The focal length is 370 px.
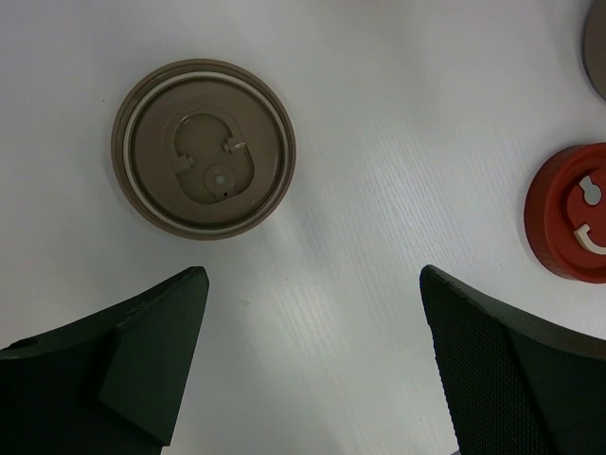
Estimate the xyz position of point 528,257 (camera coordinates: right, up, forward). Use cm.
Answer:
(18.4, -2.4, 30.5)

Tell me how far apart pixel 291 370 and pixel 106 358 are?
8.37 inches

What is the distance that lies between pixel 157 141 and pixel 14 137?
8.9cm

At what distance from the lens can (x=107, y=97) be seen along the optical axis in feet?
0.789

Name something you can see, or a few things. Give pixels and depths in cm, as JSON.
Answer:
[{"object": "brown lid", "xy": [204, 148], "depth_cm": 25.0}]

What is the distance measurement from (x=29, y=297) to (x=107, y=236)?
63 mm

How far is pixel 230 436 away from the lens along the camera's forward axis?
10.64 inches

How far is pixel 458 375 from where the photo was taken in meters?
0.111

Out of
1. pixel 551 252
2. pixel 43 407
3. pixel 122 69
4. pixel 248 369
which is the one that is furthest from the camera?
pixel 551 252

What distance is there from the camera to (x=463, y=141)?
288 millimetres

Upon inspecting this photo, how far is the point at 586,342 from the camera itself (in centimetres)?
7.4

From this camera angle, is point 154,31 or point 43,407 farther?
point 154,31

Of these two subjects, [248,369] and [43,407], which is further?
[248,369]

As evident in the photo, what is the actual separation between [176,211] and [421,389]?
9.17 inches

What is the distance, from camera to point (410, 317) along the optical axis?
11.40 inches

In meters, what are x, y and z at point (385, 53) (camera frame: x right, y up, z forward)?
(0.058, 0.129, 0.272)

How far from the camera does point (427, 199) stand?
285 mm

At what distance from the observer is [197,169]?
250 mm
